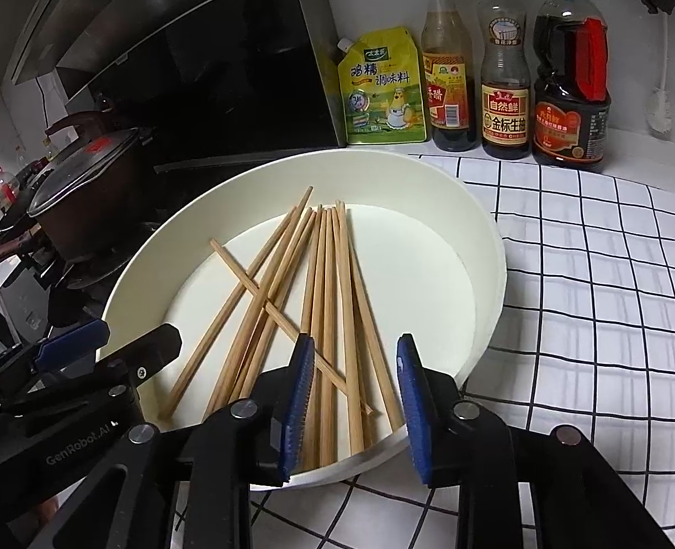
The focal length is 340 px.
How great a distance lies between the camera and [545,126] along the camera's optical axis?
0.314 meters

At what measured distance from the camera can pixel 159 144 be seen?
0.646m

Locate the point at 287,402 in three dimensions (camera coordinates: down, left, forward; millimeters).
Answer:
(33, 13, 84)

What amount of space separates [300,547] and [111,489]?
0.146 metres

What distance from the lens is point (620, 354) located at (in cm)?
17.5

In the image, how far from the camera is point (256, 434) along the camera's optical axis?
0.075 meters

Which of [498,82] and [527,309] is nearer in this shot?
[527,309]

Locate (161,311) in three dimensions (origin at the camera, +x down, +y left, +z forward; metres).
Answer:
(0.034, 0.162, 0.281)

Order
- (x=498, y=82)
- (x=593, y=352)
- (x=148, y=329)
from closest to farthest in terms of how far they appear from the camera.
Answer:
(x=593, y=352)
(x=148, y=329)
(x=498, y=82)

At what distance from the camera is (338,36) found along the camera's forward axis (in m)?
0.422

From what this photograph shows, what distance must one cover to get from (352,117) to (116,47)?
21.53 inches

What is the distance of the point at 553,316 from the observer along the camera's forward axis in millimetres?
215

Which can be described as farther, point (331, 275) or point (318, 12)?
point (318, 12)

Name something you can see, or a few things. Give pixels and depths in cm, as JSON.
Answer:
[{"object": "black grid", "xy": [629, 306], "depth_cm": 19.7}, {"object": "yellow pouch", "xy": [386, 90], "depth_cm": 43.5}]

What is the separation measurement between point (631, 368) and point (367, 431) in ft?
0.628

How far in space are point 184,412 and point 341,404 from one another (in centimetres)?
11.2

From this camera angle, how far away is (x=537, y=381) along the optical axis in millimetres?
187

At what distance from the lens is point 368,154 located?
11.23 inches
